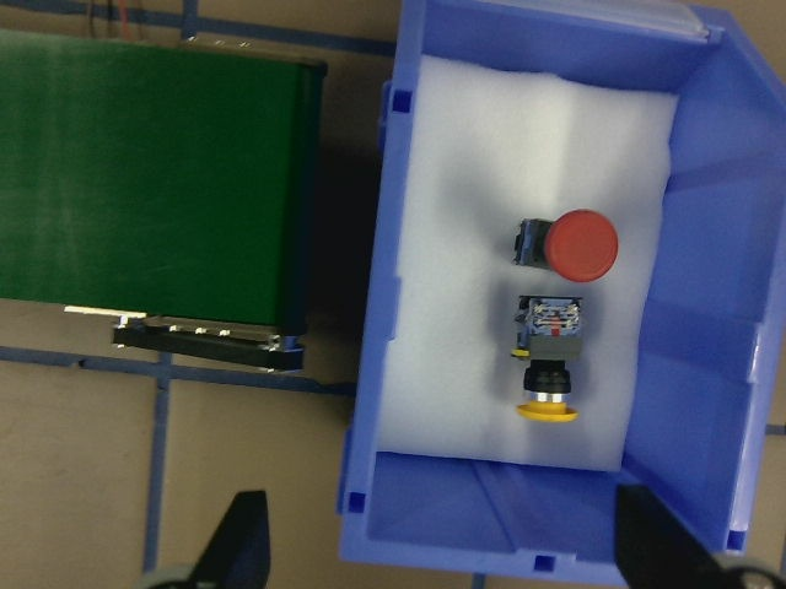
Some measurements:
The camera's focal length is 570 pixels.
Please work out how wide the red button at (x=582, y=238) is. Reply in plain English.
The physical width of the red button at (x=582, y=238) comes out to 3.7 centimetres.
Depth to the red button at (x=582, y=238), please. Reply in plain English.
The red button at (x=582, y=238) is at a depth of 30.0 centimetres.
